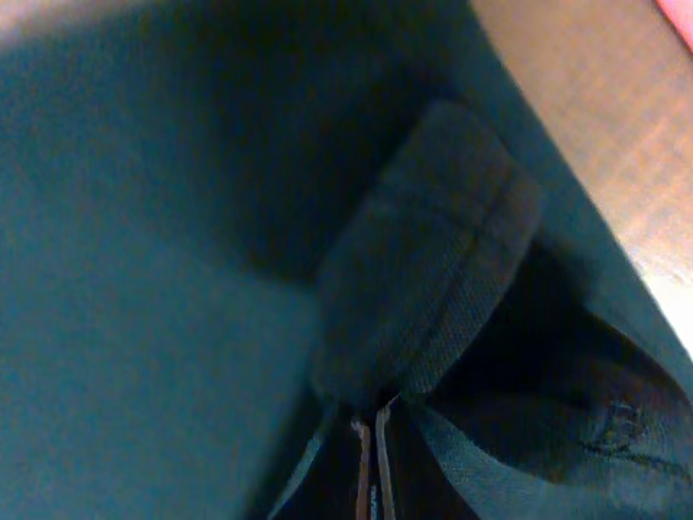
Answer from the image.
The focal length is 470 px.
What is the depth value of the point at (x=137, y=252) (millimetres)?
144 mm.
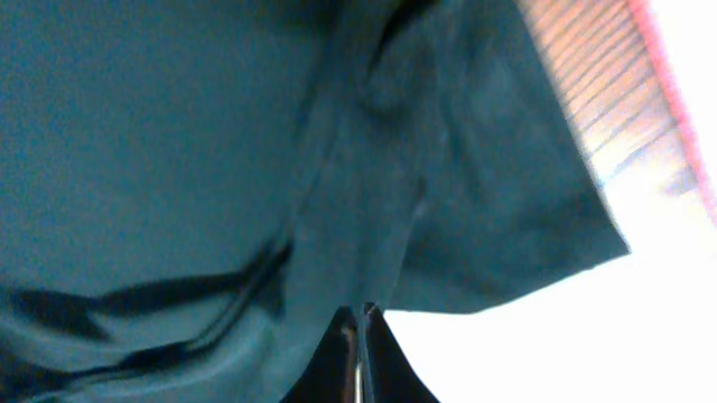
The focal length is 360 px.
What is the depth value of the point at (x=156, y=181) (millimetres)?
205 mm.
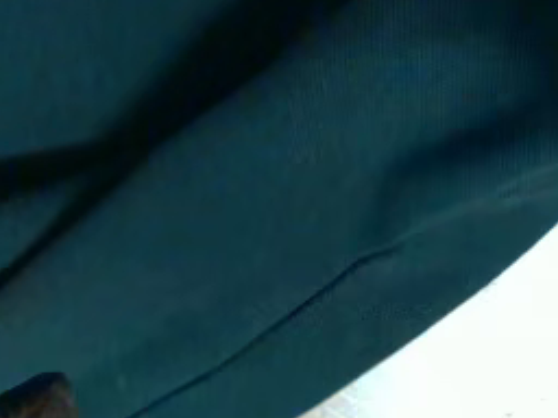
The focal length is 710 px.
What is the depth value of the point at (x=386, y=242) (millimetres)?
174 mm.
